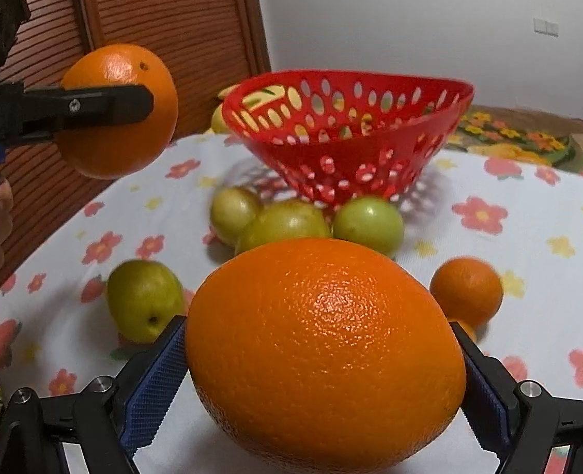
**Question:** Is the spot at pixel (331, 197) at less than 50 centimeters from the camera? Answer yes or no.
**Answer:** Yes

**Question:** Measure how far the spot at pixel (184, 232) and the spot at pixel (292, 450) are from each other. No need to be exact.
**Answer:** The distance of the spot at pixel (184, 232) from the spot at pixel (292, 450) is about 27 centimeters.

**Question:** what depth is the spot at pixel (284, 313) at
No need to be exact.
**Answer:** The camera sees the spot at pixel (284, 313) at a depth of 8 centimeters.

